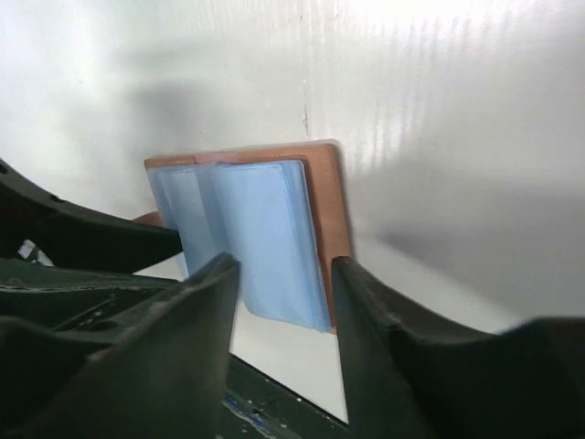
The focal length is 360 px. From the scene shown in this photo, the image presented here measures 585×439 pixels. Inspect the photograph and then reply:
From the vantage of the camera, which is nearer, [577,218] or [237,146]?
[577,218]

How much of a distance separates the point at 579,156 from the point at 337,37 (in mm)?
95

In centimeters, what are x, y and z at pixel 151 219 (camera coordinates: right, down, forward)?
(-11.0, 0.2, 28.2)

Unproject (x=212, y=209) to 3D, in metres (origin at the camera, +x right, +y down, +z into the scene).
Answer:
(-0.049, -0.004, 0.226)

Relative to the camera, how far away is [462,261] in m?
0.145

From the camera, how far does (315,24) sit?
147 mm

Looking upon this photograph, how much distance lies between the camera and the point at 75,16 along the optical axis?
0.255 metres

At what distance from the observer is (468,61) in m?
0.119

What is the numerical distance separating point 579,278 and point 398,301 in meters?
0.078

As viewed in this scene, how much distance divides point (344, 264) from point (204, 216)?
13.3 centimetres

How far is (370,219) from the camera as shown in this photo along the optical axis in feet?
0.538

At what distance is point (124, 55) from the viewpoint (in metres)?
0.235

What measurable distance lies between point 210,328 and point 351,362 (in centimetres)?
4.3

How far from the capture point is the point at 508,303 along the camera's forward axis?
0.140 metres

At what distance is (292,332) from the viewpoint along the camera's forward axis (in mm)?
230

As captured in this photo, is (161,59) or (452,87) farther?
(161,59)

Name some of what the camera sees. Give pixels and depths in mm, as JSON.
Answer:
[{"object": "card holder", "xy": [265, 224], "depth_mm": 201}]

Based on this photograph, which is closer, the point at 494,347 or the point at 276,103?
the point at 494,347
